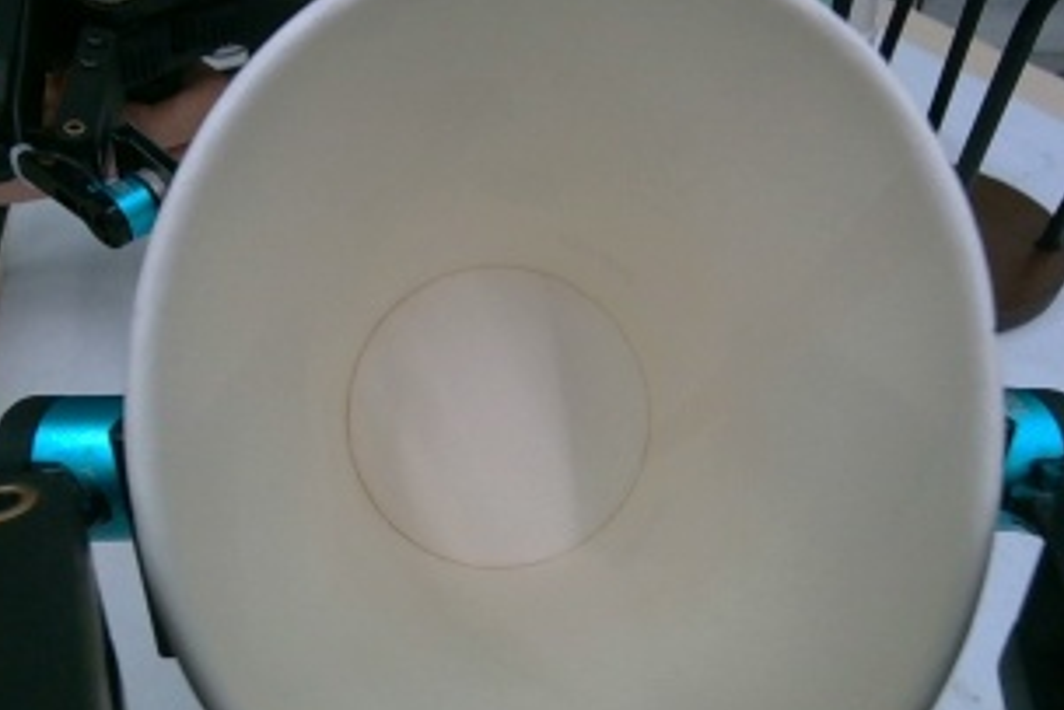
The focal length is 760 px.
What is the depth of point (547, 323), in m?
0.110
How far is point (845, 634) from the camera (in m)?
0.074
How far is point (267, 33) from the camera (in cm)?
24.7
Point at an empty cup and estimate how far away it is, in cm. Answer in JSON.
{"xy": [547, 400], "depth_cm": 11.0}
